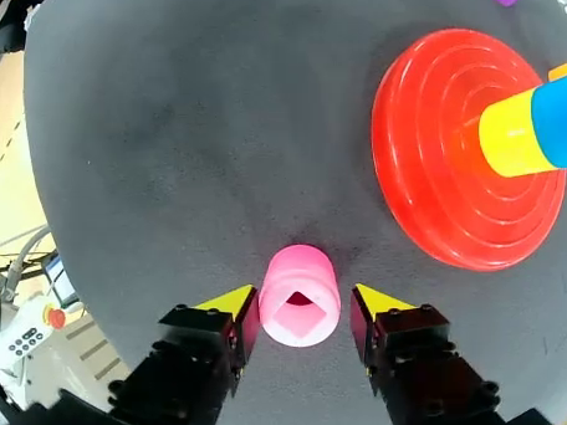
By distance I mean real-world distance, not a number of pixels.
The direct distance between the spot at pixel (107,260) and the spot at pixel (179,6) works out to 20.9 centimetres.
The estimated distance from the spot at pixel (454,224) to the spot at pixel (131,108) is 22.8 centimetres.
Of the spot at pixel (107,260) and the spot at pixel (308,29), the shallower in depth is the spot at pixel (308,29).
